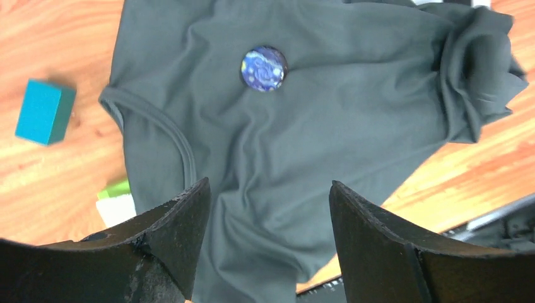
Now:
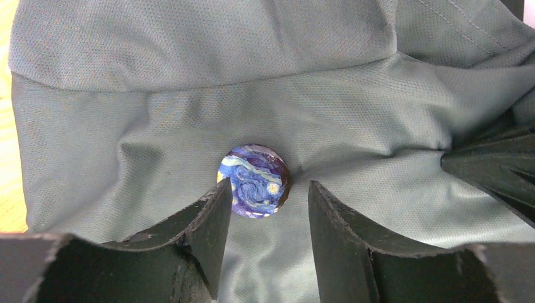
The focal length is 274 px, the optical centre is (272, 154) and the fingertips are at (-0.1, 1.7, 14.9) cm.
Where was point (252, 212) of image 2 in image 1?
[262, 86]
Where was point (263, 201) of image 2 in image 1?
[270, 79]
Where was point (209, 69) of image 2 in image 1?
out of view
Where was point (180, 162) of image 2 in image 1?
[220, 51]
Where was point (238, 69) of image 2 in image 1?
out of view
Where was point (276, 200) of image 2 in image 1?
[277, 79]
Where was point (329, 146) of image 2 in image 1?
[314, 52]
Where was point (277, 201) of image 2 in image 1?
[279, 79]
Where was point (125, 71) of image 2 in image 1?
out of view
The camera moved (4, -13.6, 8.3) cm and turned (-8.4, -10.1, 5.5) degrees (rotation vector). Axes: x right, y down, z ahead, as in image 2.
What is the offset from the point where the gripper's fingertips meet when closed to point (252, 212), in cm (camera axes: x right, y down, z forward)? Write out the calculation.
Same point in image 1: (262, 86)
Lens distortion: small
Corrected for the turn = (262, 86) rotated by (8.4, 10.1, -5.5) degrees = (302, 40)
Parallax in y = 40 - 212 = -172 px
Pixels from centre = 40 - 154 = -114 px
Depth = (focal length * move down - pixels from centre * move ahead) / parallax = (274 * (-13.6) - (-114) * 8.3) / (-172) = (-3726.4 - (-946.2)) / (-172) = -2780.2 / (-172) = 16.2 cm
Right of the camera = (x - centre x) * depth / focal length = (252 - 272) * 16.2 / 274 = -1.2 cm
Down from the camera = (y - centre y) * depth / focal length = (212 - 154) * 16.2 / 274 = 3.4 cm
Offset = (right, down, depth) - fingertips = (-1.2, 3.4, 16.2) - (-0.1, 1.7, 14.9) = (-1.1, 1.7, 1.3) cm
Is that point where the fingertips would close? no
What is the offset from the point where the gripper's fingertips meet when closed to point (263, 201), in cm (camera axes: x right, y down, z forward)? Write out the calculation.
Same point in image 1: (270, 79)
Lens distortion: small
Corrected for the turn = (270, 79) rotated by (8.4, 10.1, -5.5) degrees = (310, 31)
Parallax in y = 31 - 201 = -170 px
Pixels from centre = 31 - 154 = -123 px
Depth = (focal length * move down - pixels from centre * move ahead) / parallax = (274 * (-13.6) - (-123) * 8.3) / (-170) = (-3726.4 - (-1020.9)) / (-170) = -2705.5 / (-170) = 15.9 cm
Right of the camera = (x - centre x) * depth / focal length = (263 - 272) * 15.9 / 274 = -0.5 cm
Down from the camera = (y - centre y) * depth / focal length = (201 - 154) * 15.9 / 274 = 2.7 cm
Offset = (right, down, depth) - fingertips = (-0.5, 2.7, 15.9) - (-0.1, 1.7, 14.9) = (-0.4, 1.0, 1.0) cm
Is that point where the fingertips would close? maybe
